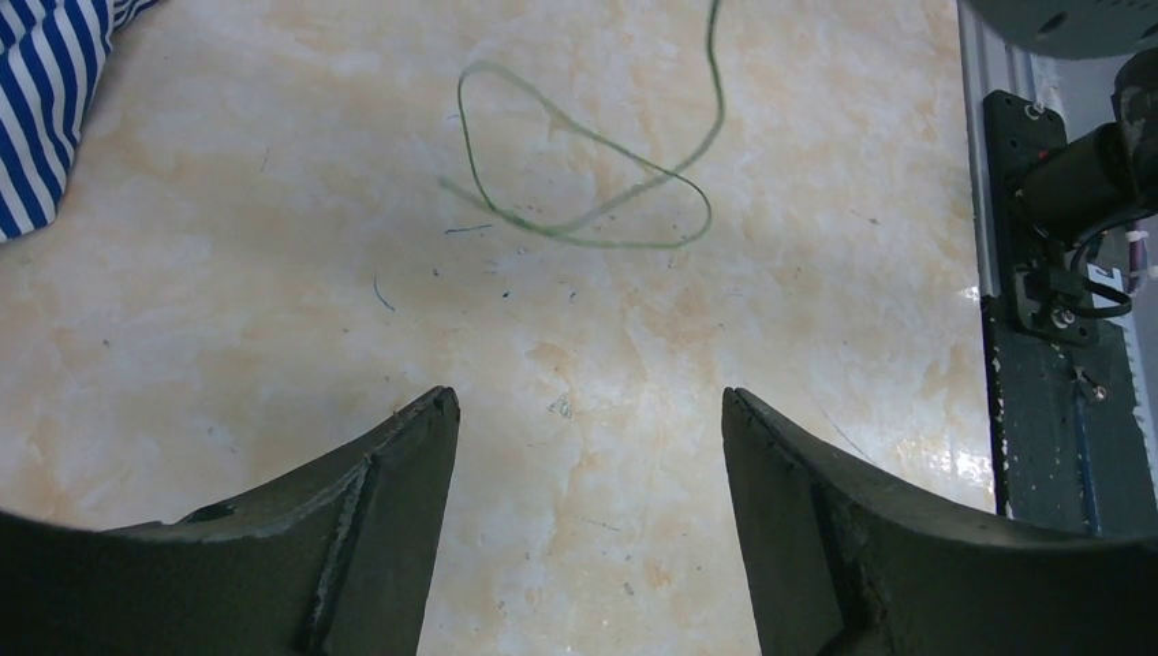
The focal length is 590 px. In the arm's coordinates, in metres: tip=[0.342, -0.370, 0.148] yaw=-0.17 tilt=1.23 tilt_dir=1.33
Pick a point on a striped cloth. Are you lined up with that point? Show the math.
Striped cloth: at (53, 30)
Going straight down, the gripper lands at: (526, 467)
Gap right in the image ≈ -0.202 m
Gap up in the image ≈ 0.157 m
Image right, in the arm's axes = (cos(yaw), sin(yaw)) = (cos(-0.17), sin(-0.17)) = (0.986, -0.169)
Image up, in the arm's axes = (-sin(yaw), cos(yaw)) = (0.169, 0.986)
Move = gap right × image right + gap up × image up = -0.202 × (0.986, -0.169) + 0.157 × (0.169, 0.986) = (-0.173, 0.189) m
Goal = tip + move = (0.342, -0.370) + (-0.173, 0.189) = (0.169, -0.181) m
Distance to move = √((-0.173)² + 0.189²) = 0.256 m
Lined up (within 0.02 m)? 0.256 ≥ 0.02, so no
